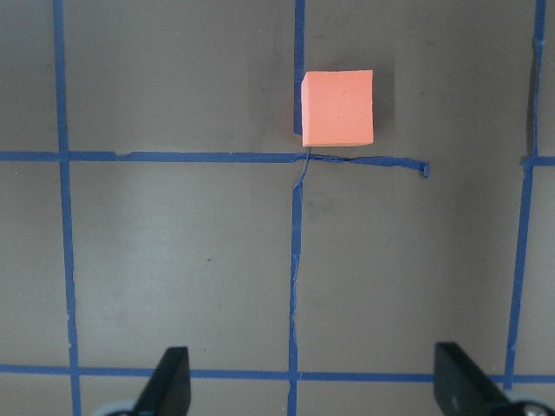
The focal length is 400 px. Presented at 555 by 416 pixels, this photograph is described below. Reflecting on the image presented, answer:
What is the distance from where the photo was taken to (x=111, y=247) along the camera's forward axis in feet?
1.420

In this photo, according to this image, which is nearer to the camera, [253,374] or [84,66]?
[84,66]

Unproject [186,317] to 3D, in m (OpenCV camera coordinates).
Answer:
(-0.102, 0.119, 0.442)

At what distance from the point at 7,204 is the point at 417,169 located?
0.435 m

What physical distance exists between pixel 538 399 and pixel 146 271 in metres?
0.459

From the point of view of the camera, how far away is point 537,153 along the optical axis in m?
0.412

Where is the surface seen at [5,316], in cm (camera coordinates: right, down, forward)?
(-30.3, 11.9, 44.5)

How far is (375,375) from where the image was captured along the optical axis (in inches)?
17.58

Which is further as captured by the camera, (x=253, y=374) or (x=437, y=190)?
(x=253, y=374)

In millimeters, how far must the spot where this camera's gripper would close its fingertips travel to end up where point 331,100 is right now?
246

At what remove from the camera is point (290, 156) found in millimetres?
417

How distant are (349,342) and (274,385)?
9.7cm

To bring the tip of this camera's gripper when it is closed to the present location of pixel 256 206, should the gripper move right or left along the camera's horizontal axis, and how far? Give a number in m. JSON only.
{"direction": "left", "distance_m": 0.036}

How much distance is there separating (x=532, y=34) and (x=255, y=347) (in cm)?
43.2

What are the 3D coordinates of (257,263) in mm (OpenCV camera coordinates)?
(-22, 59, 433)

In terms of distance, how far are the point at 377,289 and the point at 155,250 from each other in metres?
0.243

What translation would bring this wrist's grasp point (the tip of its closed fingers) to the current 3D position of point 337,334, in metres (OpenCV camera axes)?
(0.053, 0.080, 0.281)

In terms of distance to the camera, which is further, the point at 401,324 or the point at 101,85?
the point at 401,324

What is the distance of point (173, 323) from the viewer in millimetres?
443

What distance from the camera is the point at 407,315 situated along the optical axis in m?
0.438

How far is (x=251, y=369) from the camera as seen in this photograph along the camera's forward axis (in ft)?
1.472

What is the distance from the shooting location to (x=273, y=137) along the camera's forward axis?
0.415 meters

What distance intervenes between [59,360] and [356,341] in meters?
0.333

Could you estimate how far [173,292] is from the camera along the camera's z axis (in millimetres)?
438

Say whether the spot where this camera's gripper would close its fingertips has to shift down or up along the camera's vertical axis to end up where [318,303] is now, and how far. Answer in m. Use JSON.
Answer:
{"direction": "down", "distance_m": 0.045}
